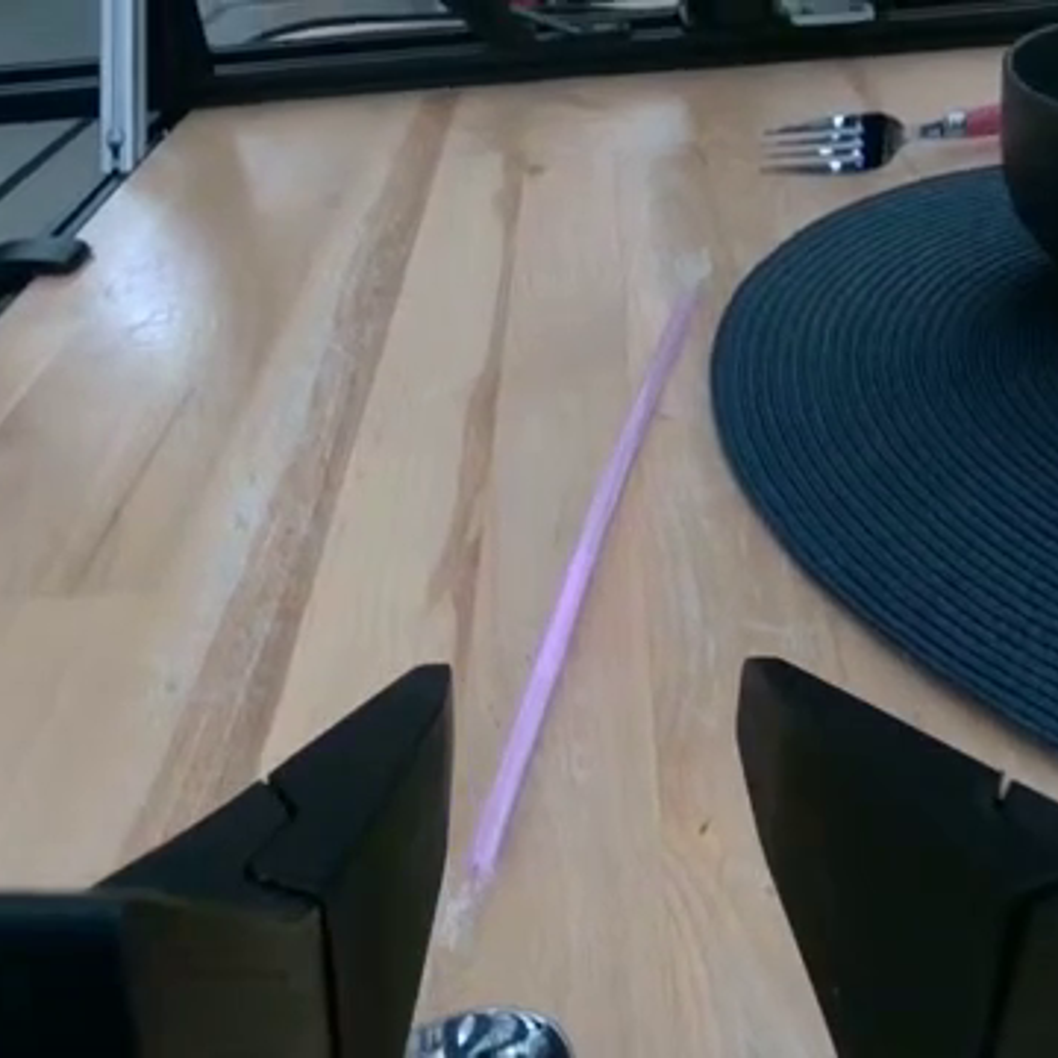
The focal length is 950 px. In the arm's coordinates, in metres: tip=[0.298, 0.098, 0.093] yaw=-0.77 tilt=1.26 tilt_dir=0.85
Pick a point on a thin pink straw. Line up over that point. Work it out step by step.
Thin pink straw: at (492, 824)
Where the gripper would land: below the picture
Gap right in the picture ~ -0.025 m
Gap up in the picture ~ 0.051 m
Picture right, in the arm's axes = (cos(yaw), sin(yaw)) = (cos(-0.77), sin(-0.77)) = (0.718, -0.696)
Picture up, in the arm's axes = (-sin(yaw), cos(yaw)) = (0.696, 0.718)
Move = gap right * picture right + gap up * picture up = -0.025 * (0.718, -0.696) + 0.051 * (0.696, 0.718) = (0.018, 0.054) m
New position = tip + move = (0.298, 0.098) + (0.018, 0.054) = (0.316, 0.152) m
Distance to move = sqrt(0.018**2 + 0.054**2) = 0.057 m
Already lined up (within 0.02 m)? 0.057 >= 0.02, so no
